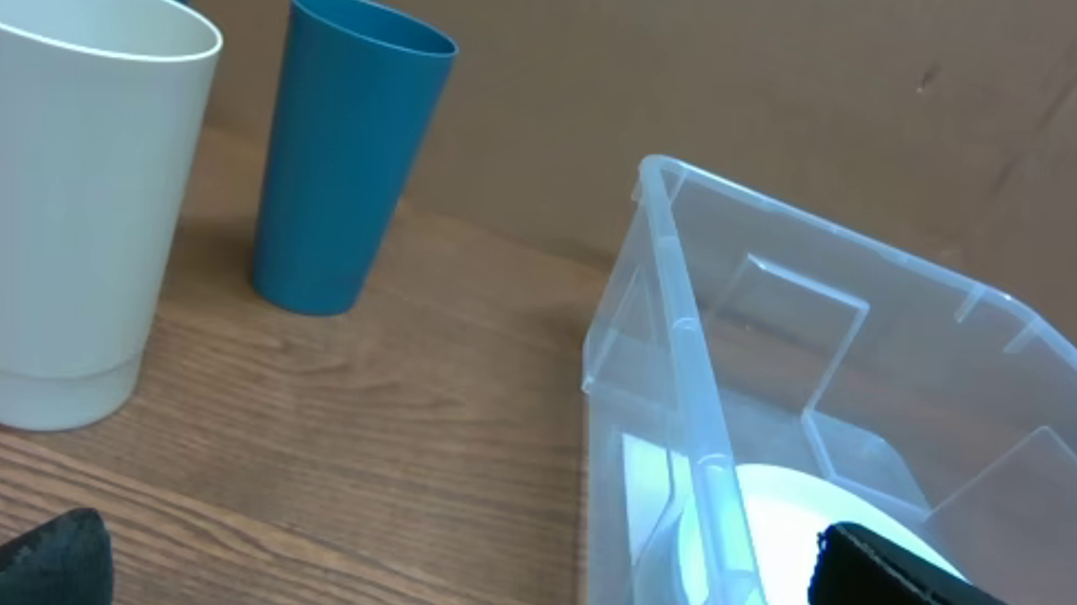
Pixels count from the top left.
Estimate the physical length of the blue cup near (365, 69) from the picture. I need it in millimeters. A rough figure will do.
Approximately 180mm
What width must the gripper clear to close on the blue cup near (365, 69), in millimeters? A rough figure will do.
Approximately 75mm
